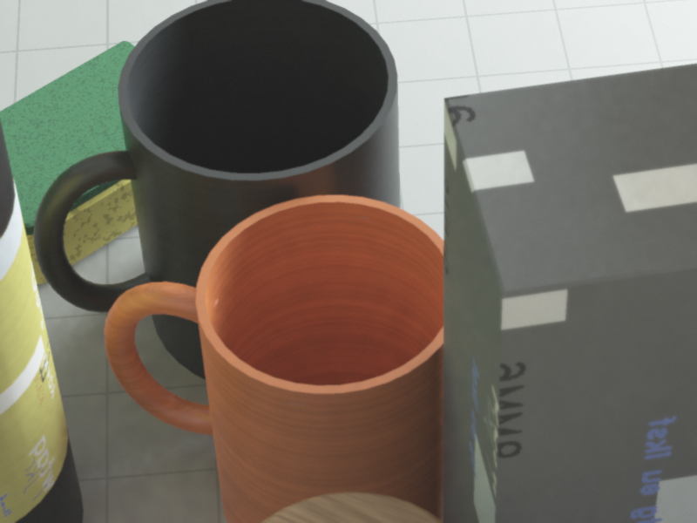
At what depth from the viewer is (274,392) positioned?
59.0 centimetres

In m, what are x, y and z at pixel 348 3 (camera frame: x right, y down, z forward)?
(0.000, -0.109, 0.856)

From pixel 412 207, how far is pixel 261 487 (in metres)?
0.177

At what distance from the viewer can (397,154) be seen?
682 millimetres

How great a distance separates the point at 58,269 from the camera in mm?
685

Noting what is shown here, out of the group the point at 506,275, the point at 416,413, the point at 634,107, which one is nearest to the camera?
the point at 506,275

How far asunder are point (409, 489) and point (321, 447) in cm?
4.1

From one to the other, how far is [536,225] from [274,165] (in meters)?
0.275

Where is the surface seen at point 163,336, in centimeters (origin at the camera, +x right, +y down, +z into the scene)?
(-6.6, 2.7, 72.5)

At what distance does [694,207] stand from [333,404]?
14.1cm

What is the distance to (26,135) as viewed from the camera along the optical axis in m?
0.759

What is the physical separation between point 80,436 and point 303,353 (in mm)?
84

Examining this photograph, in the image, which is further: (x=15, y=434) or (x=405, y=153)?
(x=405, y=153)

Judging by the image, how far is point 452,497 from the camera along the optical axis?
0.627 m

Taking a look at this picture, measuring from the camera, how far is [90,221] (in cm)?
74.9

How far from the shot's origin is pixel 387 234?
642 mm

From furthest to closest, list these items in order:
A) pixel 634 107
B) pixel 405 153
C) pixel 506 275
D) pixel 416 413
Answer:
pixel 405 153 → pixel 416 413 → pixel 634 107 → pixel 506 275

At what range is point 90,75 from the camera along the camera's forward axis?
781 mm

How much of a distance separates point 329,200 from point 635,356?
6.35 inches

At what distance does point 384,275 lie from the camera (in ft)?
2.154

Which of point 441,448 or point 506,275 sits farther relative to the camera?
point 441,448

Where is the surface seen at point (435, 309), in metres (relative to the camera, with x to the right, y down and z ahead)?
(0.028, 0.015, 0.646)

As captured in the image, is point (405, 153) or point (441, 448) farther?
point (405, 153)
